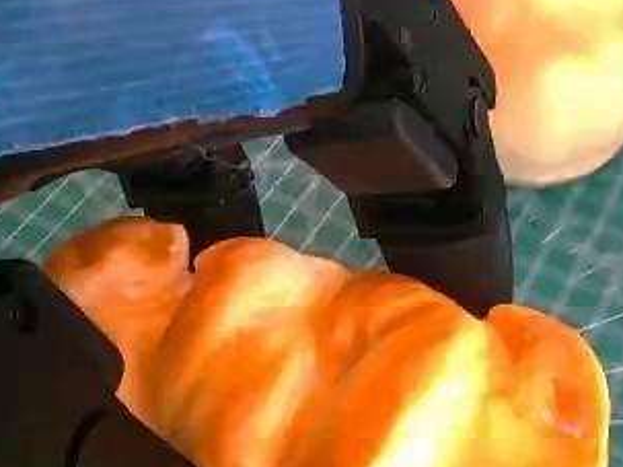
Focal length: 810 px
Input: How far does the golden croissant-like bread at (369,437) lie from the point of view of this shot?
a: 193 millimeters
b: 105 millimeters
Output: b: 105 millimeters
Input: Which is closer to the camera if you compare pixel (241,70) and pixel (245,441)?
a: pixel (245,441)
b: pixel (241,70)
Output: b: pixel (241,70)
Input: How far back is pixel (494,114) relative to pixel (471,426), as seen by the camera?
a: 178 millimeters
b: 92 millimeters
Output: b: 92 millimeters
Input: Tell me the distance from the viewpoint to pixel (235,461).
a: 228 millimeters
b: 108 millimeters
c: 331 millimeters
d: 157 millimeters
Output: b: 108 millimeters
